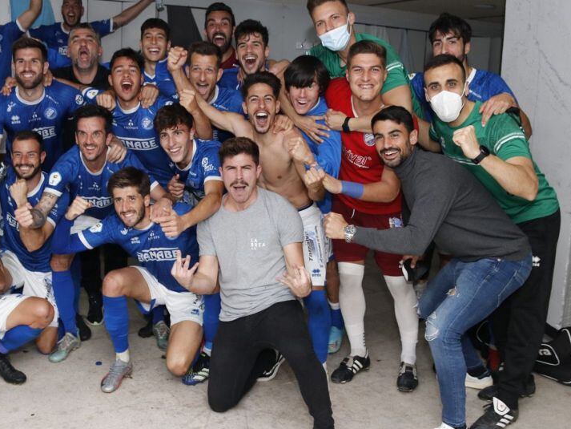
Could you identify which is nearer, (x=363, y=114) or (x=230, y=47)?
(x=363, y=114)

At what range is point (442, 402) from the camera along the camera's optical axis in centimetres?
305

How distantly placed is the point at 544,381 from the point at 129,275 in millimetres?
2244

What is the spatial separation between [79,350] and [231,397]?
1.17m

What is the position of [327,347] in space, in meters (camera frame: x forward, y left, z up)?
(3.67, -0.21, -0.69)

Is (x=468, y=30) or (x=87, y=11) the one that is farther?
(x=87, y=11)

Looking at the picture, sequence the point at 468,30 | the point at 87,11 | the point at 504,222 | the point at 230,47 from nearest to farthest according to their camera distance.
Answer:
the point at 504,222 < the point at 468,30 < the point at 230,47 < the point at 87,11

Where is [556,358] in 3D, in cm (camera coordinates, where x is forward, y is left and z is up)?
(374, -139, -74)

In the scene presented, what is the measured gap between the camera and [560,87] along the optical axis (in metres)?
4.05

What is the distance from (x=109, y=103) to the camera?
3.97m

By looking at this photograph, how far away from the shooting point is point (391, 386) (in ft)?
12.1

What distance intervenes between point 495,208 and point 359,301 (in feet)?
3.28

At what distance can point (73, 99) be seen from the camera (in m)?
4.27

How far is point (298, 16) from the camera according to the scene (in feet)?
24.7

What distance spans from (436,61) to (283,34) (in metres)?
4.55

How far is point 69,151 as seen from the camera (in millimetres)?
3854

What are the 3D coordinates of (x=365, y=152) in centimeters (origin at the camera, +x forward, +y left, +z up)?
(360, -40, 31)

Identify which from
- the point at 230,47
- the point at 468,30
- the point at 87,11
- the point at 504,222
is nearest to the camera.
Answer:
the point at 504,222

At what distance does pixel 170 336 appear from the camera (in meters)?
3.73

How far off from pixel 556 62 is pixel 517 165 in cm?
147

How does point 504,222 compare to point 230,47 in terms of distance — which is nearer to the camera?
point 504,222

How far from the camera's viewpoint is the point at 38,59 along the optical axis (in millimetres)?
4022

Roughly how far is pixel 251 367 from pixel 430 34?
6.59 feet
